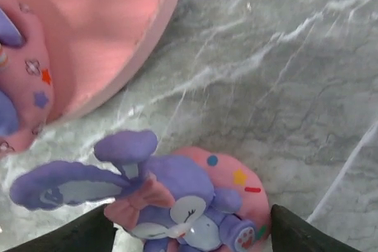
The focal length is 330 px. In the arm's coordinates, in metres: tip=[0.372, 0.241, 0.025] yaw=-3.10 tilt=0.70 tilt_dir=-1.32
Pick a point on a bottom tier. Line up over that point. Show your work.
Bottom tier: at (106, 34)
Where the gripper would land: (191, 213)
Error right in the picture ≈ -0.028 m
Error up in the picture ≈ 0.074 m
Picture right, in the arm's axes = (cos(yaw), sin(yaw)) = (cos(-3.10), sin(-3.10)) = (-0.999, -0.042)
Picture up, in the arm's axes = (-sin(yaw), cos(yaw)) = (0.042, -0.999)
Move = error right × picture right + error up × picture up = -0.028 × (-0.999, -0.042) + 0.074 × (0.042, -0.999) = (0.031, -0.073) m
New position = tip + move = (0.372, 0.241) + (0.031, -0.073) = (0.403, 0.168) m
Distance to move = √(0.031² + (-0.073)²) = 0.079 m
Lined up before the move (within 0.02 m)? 0.079 ≥ 0.02, so no
